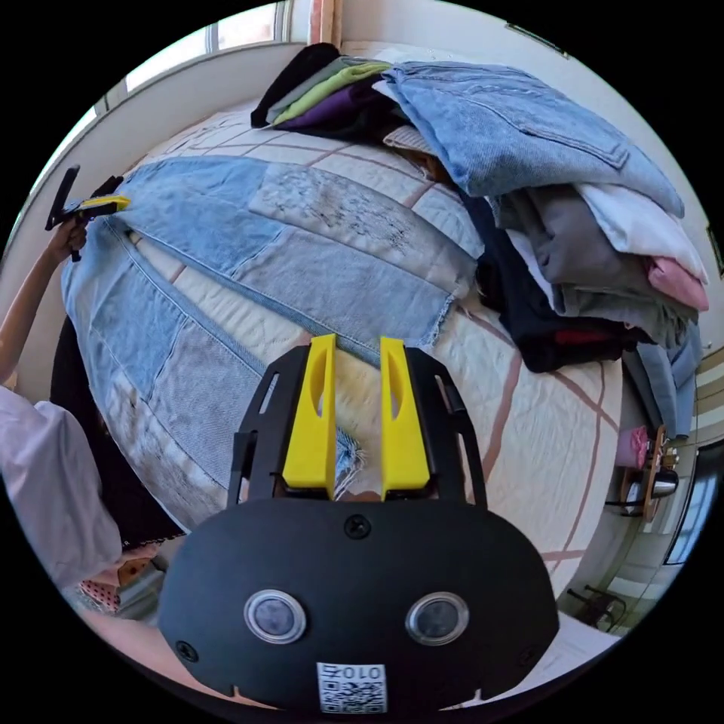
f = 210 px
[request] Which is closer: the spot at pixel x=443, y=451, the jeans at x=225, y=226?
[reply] the spot at pixel x=443, y=451
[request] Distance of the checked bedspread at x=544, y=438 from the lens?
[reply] 155 millimeters
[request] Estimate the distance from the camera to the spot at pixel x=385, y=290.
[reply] 177 millimeters
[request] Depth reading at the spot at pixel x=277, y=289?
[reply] 170 millimeters
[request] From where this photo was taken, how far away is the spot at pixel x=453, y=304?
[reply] 186 millimeters
